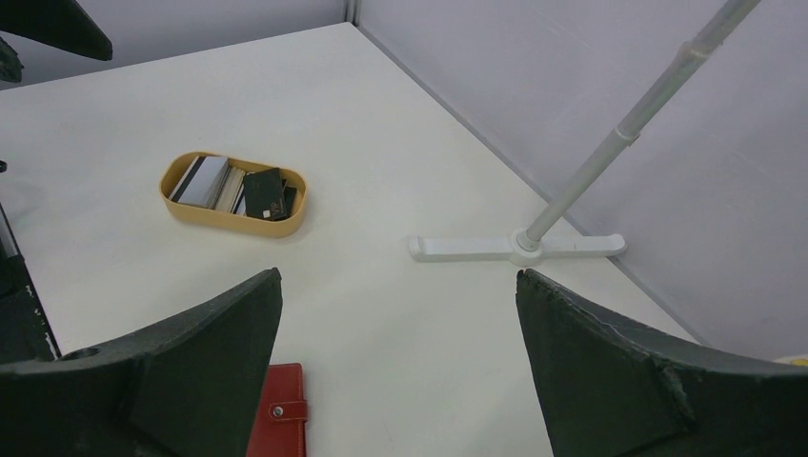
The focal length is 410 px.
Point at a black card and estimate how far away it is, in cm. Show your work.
Pixel: (265, 202)
Endpoints: (245, 198), (283, 192)
Size in the image = √((283 - 245)² + (198 - 192)²) = 38 px
Physical size ≈ 5.3 cm
Depth = focal length × physical size / size in the image = 410 × 5.3 / 38 = 57.2 cm
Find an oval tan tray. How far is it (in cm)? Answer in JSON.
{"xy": [203, 216], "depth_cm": 54.5}
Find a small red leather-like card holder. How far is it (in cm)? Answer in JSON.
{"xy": [278, 427], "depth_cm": 42.0}
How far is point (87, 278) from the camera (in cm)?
49.3
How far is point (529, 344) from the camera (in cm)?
13.4
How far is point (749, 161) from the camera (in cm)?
50.8
